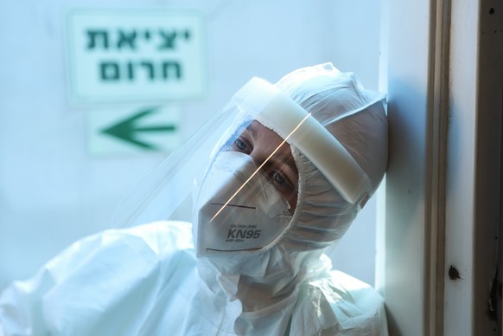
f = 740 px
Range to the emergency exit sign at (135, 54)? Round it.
around 149 cm
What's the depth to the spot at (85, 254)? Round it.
around 134 cm
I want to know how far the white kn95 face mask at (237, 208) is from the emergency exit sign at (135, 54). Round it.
around 55 cm
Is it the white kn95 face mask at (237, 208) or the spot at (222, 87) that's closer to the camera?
the white kn95 face mask at (237, 208)
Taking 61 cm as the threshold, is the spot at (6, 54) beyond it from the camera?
yes
